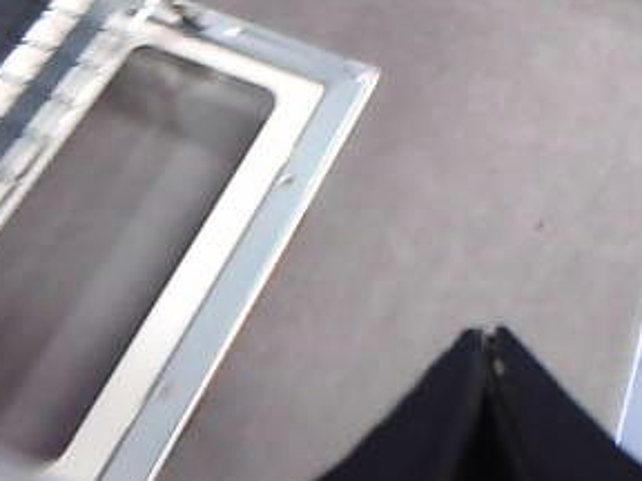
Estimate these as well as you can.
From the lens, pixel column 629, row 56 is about 61.6 cm away.
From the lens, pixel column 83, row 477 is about 47.1 cm away.
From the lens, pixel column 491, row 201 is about 57.5 cm away.
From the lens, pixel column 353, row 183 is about 58.2 cm away.
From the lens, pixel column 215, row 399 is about 53.1 cm away.
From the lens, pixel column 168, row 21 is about 60.6 cm away.
